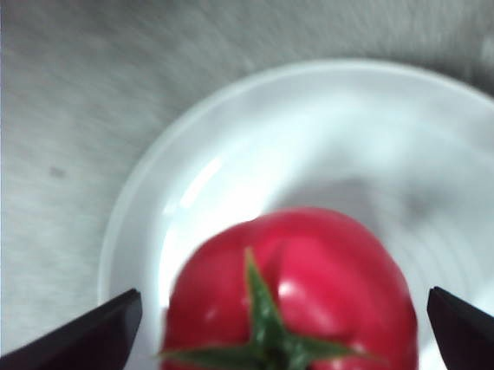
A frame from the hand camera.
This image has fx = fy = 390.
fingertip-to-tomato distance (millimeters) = 30
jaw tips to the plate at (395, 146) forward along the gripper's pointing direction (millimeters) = 35
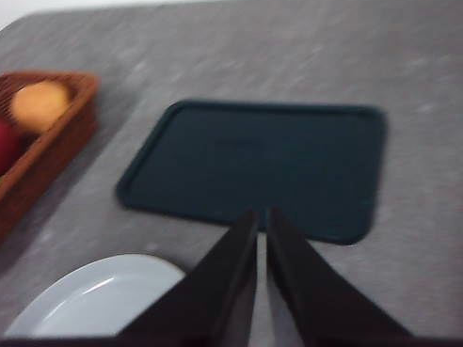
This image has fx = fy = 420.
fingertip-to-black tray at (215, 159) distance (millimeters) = 338
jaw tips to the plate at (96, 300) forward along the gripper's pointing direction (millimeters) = 179
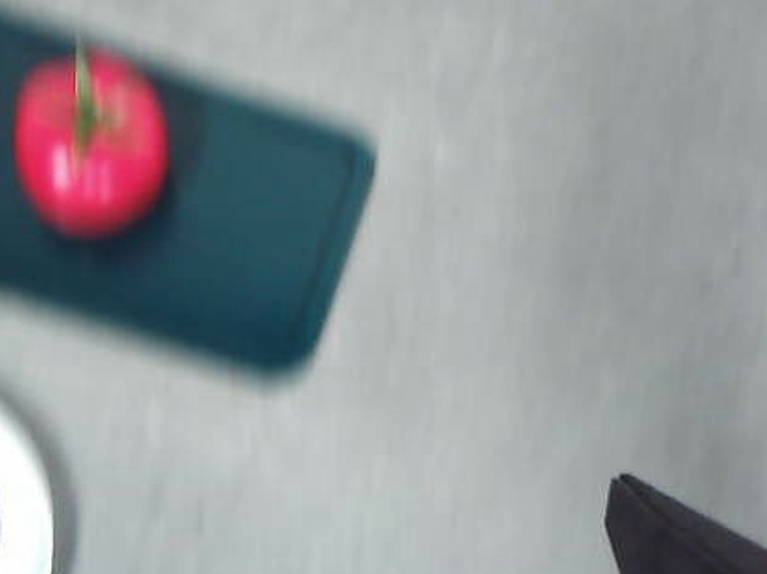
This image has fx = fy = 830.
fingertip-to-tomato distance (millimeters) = 316
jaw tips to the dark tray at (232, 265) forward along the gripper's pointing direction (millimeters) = 332
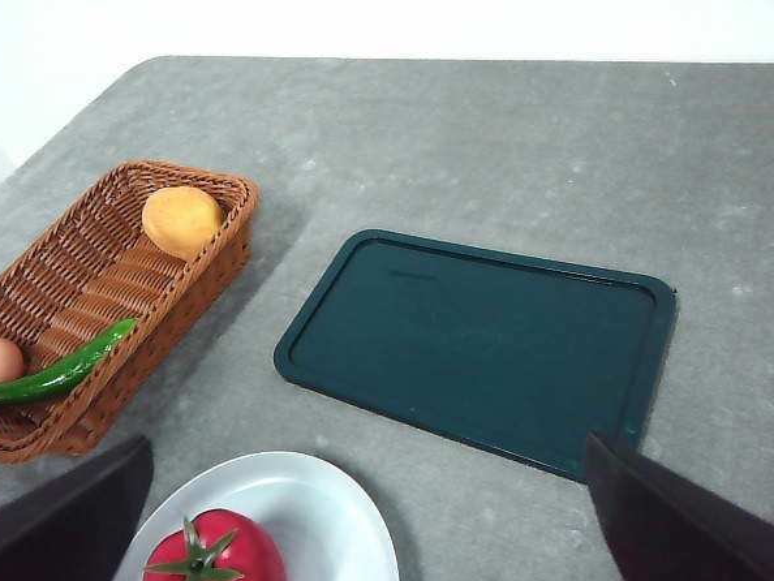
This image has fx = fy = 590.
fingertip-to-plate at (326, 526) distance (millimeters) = 267
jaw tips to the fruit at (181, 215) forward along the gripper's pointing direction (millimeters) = 397
